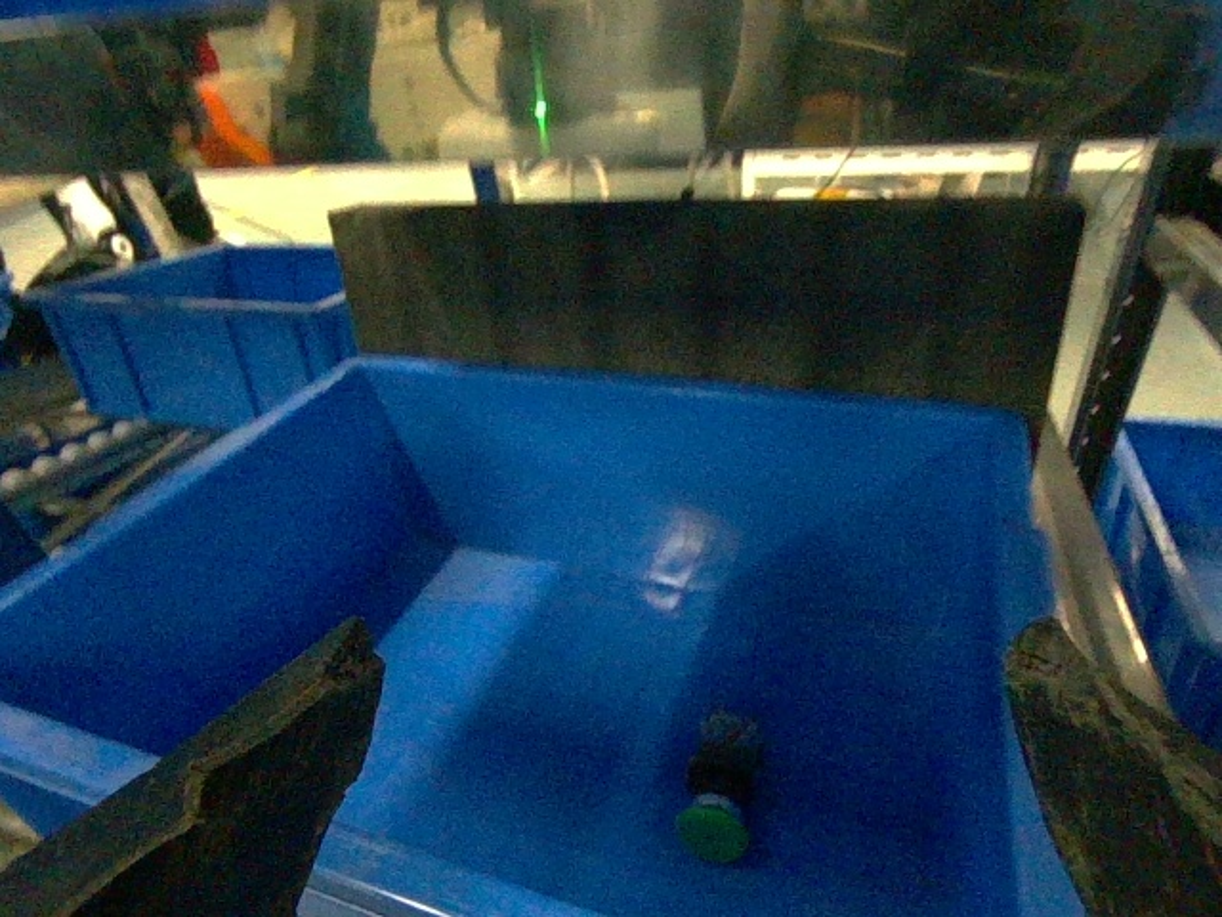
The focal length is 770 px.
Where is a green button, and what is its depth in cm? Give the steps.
Pixel: (715, 835)
Edges: (687, 808), (738, 859)
Apparent size = √((738 − 687)² + (859 − 808)²) = 72 px
Physical size ≈ 3.6 cm
Depth = focal length × physical size / apparent size = 770 × 3.6 / 72 = 38.5 cm
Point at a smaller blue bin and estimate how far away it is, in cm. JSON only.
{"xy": [243, 354], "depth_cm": 88.4}
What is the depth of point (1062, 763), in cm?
8.5
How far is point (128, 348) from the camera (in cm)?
94.7
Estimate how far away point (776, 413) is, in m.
0.473
